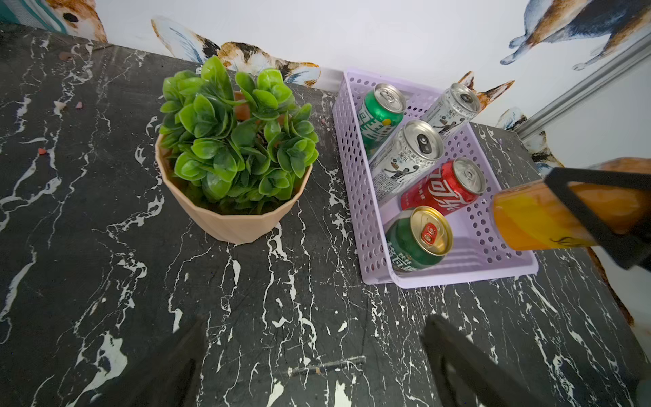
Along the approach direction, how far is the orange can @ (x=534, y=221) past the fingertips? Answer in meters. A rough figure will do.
0.13 m.
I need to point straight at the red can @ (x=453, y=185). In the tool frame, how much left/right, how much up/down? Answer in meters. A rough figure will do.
Right 0.18 m, then down 0.04 m.
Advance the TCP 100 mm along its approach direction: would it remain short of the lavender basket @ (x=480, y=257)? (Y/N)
Y.
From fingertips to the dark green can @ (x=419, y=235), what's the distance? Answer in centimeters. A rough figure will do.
18 cm.
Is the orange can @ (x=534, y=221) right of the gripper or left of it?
Right.
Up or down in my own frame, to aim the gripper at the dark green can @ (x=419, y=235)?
Down.
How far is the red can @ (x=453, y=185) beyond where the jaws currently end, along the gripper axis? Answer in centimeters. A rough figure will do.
22 cm.
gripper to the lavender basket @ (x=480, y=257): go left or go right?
Right.
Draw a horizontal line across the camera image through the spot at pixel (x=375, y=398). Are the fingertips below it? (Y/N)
N.
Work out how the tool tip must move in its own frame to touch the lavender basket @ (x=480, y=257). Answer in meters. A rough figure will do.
Right 0.28 m, then down 0.18 m, then forward 0.25 m.
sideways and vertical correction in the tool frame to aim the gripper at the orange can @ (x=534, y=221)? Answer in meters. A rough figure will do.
Right 0.22 m, then down 0.03 m.
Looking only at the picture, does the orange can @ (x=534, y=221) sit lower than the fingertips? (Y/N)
N.
